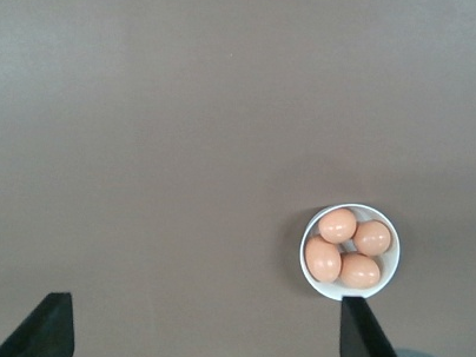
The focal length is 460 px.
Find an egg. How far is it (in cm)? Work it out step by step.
Pixel: (323, 256)
Opposite edges: (322, 239), (322, 282)
Size in pixels = 282 - 239 = 43 px
Real size ~ 4.9 cm
Depth = focal length * real size / size in pixels = 460 * 4.9 / 43 = 52.4 cm
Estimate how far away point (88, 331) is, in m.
0.580
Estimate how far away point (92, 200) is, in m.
0.562
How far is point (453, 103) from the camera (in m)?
0.562
